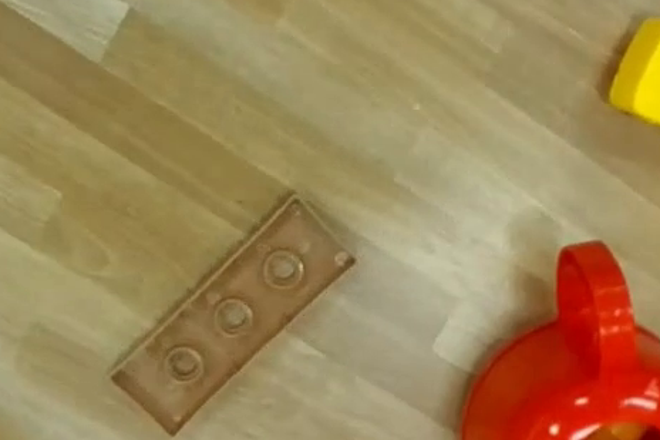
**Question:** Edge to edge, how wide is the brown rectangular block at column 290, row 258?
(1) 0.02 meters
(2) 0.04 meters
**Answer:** 2

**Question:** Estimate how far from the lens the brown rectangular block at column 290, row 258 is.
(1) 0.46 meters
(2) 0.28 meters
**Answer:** 1

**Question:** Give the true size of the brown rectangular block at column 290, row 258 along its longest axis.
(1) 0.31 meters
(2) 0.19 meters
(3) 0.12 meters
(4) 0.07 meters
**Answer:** 3

